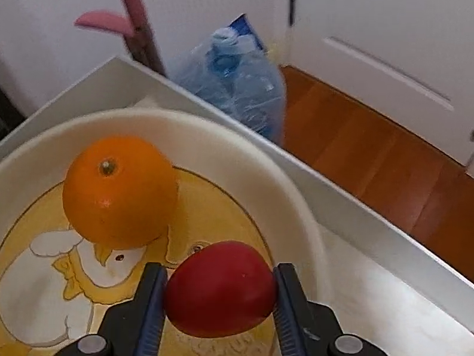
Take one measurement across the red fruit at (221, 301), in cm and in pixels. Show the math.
Real size ≈ 3.0 cm
Edges: (203, 247), (232, 334)
Size in the image = √((232 − 203)² + (334 − 247)²) = 92 px
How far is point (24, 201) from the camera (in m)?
0.202
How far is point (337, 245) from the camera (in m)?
0.180
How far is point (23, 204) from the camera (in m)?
0.201
